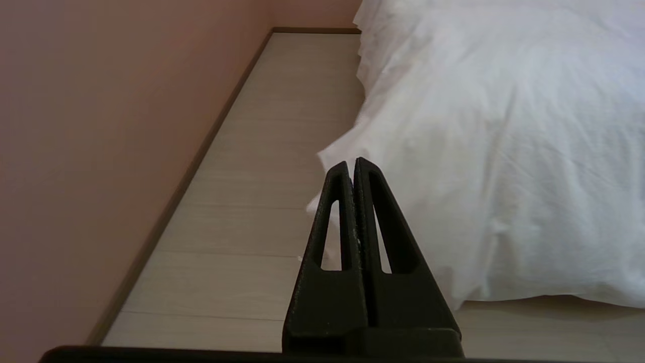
Give the pixel coordinates of the floor. Write 'missing' for anything that's not in the picture. (x=262, y=201)
